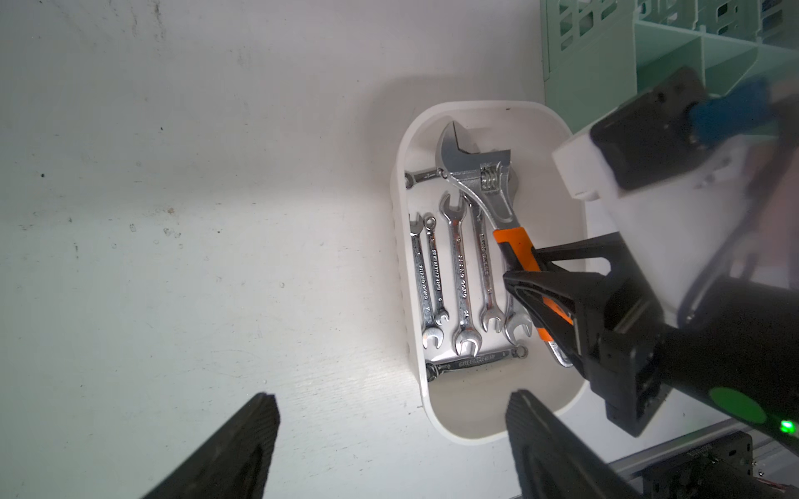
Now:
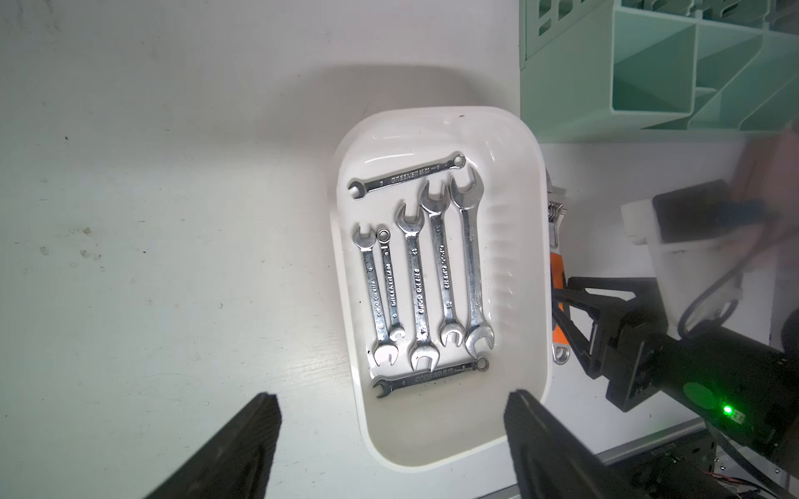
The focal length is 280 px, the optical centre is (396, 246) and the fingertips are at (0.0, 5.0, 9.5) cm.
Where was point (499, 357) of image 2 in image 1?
[537, 346]
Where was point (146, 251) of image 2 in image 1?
[220, 231]
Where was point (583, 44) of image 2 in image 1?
[606, 52]
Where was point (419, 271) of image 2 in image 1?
[462, 257]
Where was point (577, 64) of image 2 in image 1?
[601, 70]
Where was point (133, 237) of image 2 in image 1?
[209, 218]
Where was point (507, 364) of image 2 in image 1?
[543, 353]
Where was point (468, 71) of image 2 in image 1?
[500, 84]
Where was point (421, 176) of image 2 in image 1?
[464, 169]
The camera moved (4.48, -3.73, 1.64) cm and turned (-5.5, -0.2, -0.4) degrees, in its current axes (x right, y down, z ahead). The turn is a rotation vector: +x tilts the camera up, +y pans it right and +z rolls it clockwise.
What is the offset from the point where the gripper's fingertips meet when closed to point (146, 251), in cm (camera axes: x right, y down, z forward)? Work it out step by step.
Same point in image 1: (220, 231)
Lens distortion: small
Corrected for the turn = (220, 231) rotated by (5.5, 0.2, 0.4) degrees = (220, 203)
Shift in x = 220 - 146 = 74 px
Pixels from centre = 220 - 396 = -176 px
Depth = (focal length · move right - pixels from centre · move ahead) / shift = (280 · 4.48 - (-176) · 1.64) / 74 = (1254.4 - (-288.64)) / 74 = 1543.04 / 74 = 20.9 cm
Right of the camera = (x - centre x) · depth / focal length = (146 - 396) · 20.9 / 280 = -18.7 cm
Down from the camera = (y - centre y) · depth / focal length = (251 - 246) · 20.9 / 280 = 0.4 cm
From the fingertips = (right, down, depth) - fingertips = (-18.7, 0.4, 20.9) - (0.0, 5.0, 9.5) = (-18.7, -4.6, 11.4) cm
Between the fingers? no
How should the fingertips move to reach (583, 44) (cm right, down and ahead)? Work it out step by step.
Same point in image 1: (606, 52)
Lens distortion: small
Corrected for the turn = (606, 52) rotated by (5.5, 0.2, 0.4) degrees = (625, 10)
Shift in x = 625 - 583 = 42 px
Pixels from centre = 625 - 396 = 229 px
Depth = (focal length · move right - pixels from centre · move ahead) / shift = (280 · 4.48 - 229 · 1.64) / 42 = (1254.4 - 375.56) / 42 = 878.84 / 42 = 20.9 cm
Right of the camera ≈ 14.0 cm
Down from the camera ≈ -14.2 cm
From the fingertips = (right, down, depth) - fingertips = (14.0, -14.2, 20.9) - (0.0, 5.0, 9.5) = (14.0, -19.2, 11.4) cm
Between the fingers? no
